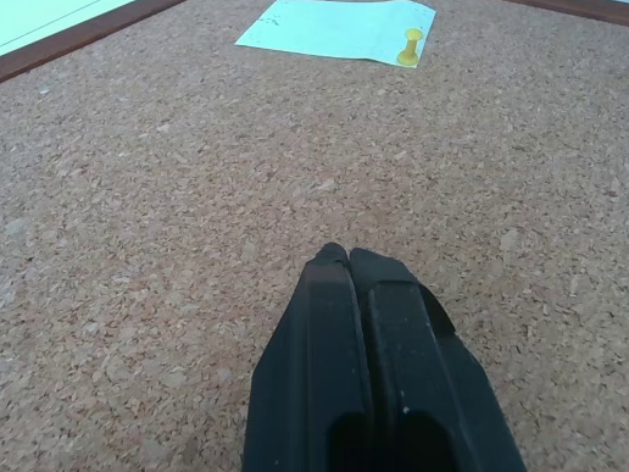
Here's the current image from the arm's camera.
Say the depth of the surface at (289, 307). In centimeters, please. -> 8.6 centimeters
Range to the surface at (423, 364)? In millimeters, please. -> 63 millimeters
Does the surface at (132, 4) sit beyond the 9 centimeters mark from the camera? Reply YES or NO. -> YES
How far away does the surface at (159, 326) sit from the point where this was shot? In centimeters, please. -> 10.5 centimeters
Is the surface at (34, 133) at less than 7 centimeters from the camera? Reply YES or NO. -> NO
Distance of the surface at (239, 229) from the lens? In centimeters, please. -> 12.3 centimeters
